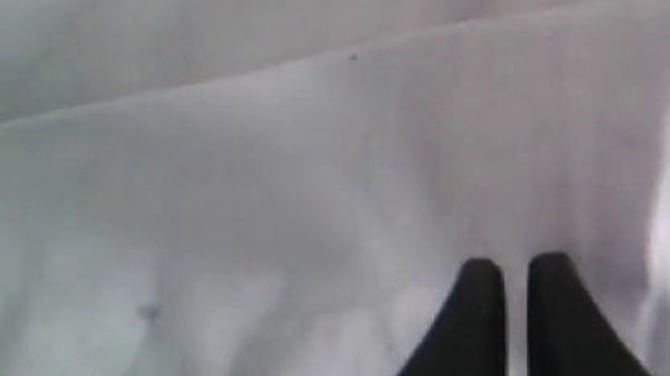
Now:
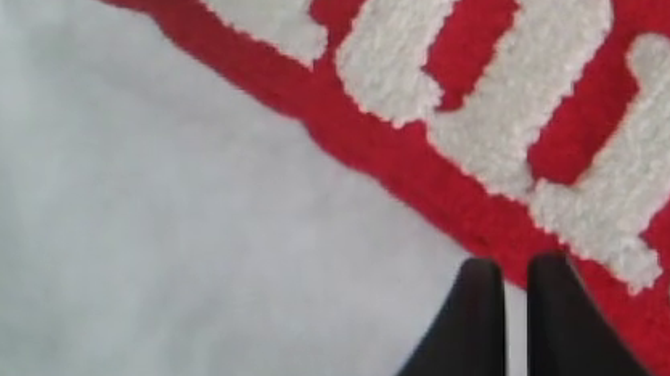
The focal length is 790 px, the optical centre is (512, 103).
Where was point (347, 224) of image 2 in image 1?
out of view
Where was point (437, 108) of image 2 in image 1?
out of view
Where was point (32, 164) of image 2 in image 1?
out of view
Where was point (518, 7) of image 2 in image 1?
out of view
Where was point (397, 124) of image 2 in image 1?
out of view
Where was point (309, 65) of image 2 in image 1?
out of view
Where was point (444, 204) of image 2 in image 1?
out of view
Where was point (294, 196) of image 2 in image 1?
out of view
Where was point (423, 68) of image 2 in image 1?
out of view
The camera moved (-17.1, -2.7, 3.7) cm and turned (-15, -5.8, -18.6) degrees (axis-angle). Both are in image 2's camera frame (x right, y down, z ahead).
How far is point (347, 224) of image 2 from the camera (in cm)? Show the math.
In image 1: out of view, so can't triangulate
Depth: about 14.9 cm
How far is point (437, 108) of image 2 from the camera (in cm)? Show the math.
In image 1: out of view, so can't triangulate
Depth: about 14.0 cm
